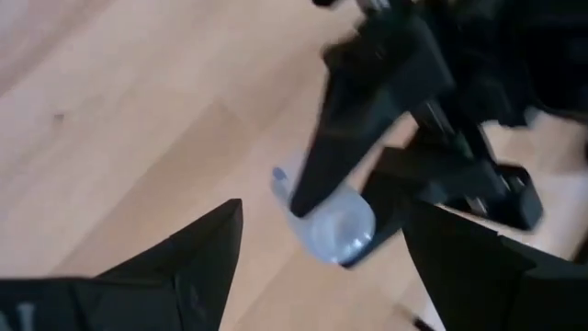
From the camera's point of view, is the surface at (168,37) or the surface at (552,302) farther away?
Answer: the surface at (168,37)
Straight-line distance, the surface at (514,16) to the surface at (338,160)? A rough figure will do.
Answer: 88 mm
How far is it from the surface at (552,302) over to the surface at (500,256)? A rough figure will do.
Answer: 15 mm
